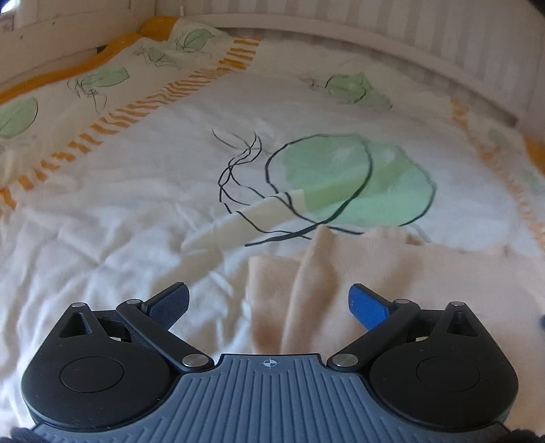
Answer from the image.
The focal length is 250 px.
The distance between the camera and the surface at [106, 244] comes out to 18.1 centimeters.
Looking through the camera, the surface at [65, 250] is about 16.8 centimeters away.
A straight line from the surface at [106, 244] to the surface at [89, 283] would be 4.1 centimeters long.
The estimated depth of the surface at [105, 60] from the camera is 53.1 centimeters.
